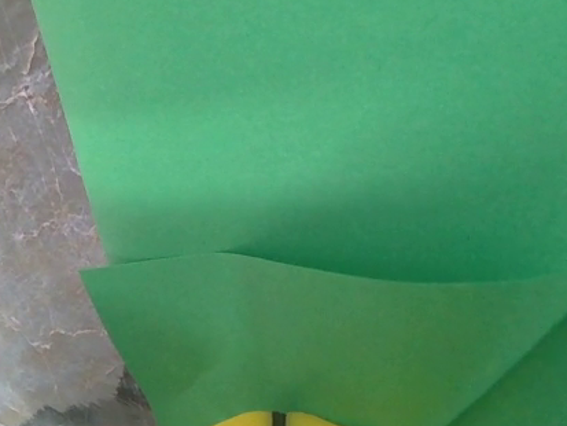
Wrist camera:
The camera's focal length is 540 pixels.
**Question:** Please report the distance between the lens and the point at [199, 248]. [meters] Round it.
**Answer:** 0.09 meters

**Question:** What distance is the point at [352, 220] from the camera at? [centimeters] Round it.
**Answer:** 7 centimeters

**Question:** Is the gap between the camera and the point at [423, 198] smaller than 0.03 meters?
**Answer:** No

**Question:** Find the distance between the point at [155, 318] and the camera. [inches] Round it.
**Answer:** 4 inches

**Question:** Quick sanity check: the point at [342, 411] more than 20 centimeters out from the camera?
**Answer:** No

